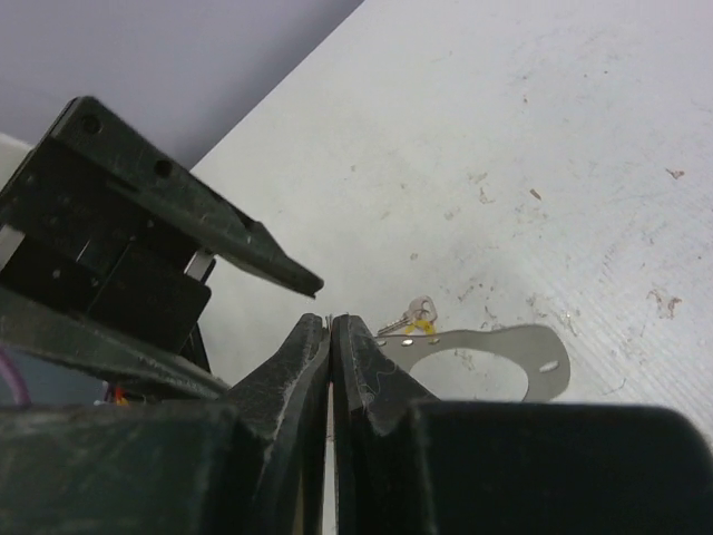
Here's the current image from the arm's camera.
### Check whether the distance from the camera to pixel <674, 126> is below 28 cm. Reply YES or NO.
NO

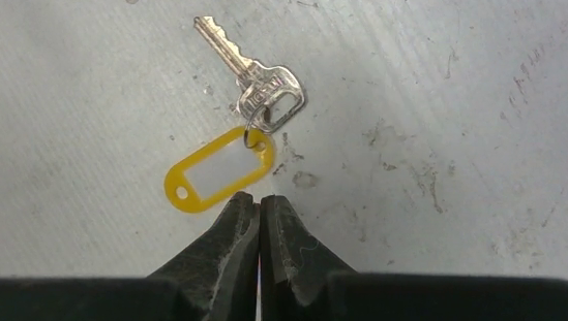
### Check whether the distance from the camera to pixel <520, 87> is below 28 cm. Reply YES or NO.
YES

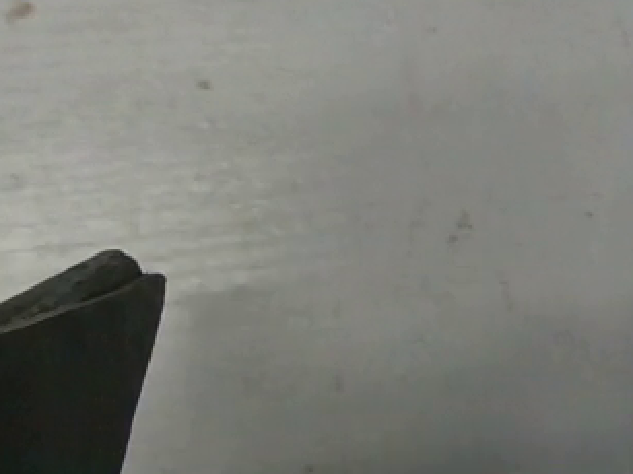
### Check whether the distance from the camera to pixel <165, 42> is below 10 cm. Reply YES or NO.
NO

